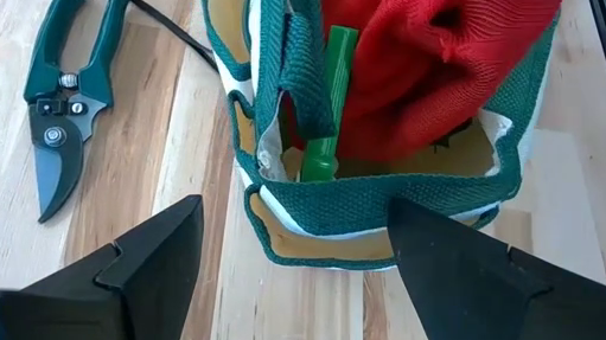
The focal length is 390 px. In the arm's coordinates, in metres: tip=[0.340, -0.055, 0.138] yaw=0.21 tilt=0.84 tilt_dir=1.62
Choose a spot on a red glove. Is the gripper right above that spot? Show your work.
Red glove: pixel (437, 18)
Spot straight below the gripper: (296, 219)
Error right in the picture ≈ 0.043 m
Error up in the picture ≈ 0.062 m
Picture right, in the arm's axes = (cos(yaw), sin(yaw)) = (cos(0.21), sin(0.21)) = (0.978, 0.208)
Picture up, in the arm's axes = (-sin(yaw), cos(yaw)) = (-0.208, 0.978)
Move = error right * picture right + error up * picture up = 0.043 * (0.978, 0.208) + 0.062 * (-0.208, 0.978) = (0.029, 0.070) m
New position = tip + move = (0.340, -0.055) + (0.029, 0.070) = (0.369, 0.015) m
Distance to move = sqrt(0.029^2 + 0.070^2) = 0.076 m
Lined up (within 0.02 m)? 0.076 >= 0.02, so no
